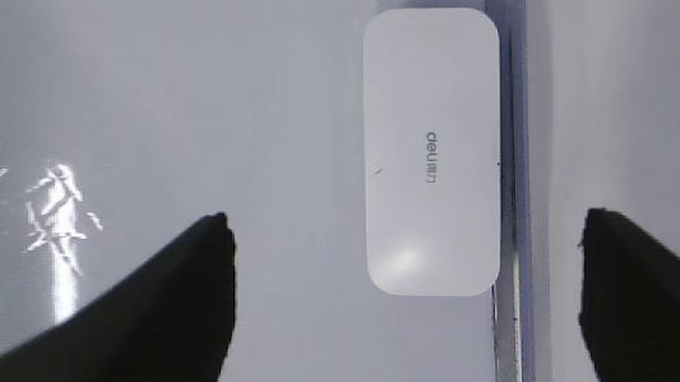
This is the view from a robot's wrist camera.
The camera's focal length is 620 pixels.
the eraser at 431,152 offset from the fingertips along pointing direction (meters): 0.139
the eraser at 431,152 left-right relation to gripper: right
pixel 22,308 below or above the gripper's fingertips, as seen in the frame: below
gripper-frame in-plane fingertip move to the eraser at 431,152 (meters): right 0.014 / down 0.050
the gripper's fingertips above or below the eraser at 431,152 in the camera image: below
